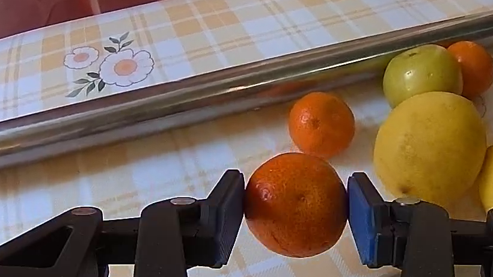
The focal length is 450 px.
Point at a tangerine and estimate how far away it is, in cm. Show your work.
Pixel: (296, 198)
Edge pixels: (295, 152), (295, 257)
Apparent size = 257 - 152 = 105 px
True size ≈ 3.5 cm
Distance = focal length * true size / apparent size = 450 * 3.5 / 105 = 15.0 cm
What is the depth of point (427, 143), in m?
0.197
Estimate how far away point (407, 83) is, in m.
0.244
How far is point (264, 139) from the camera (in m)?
0.252
